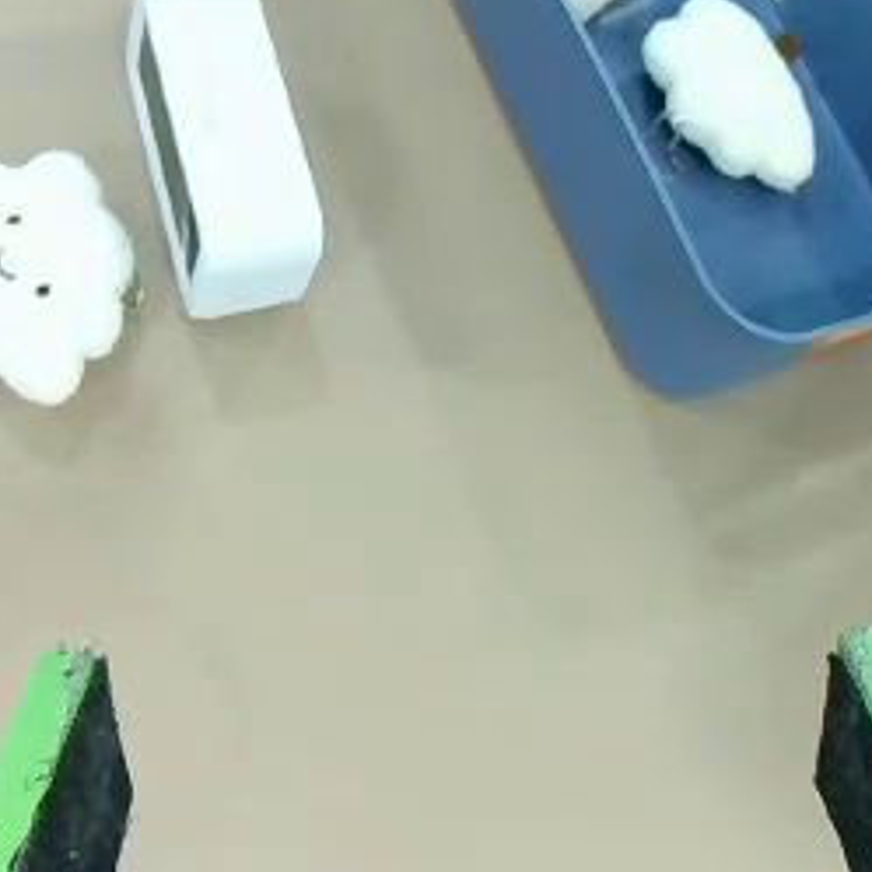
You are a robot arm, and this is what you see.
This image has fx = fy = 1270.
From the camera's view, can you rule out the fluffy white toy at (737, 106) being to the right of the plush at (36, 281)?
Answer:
no
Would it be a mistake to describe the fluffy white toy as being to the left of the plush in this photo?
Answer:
yes
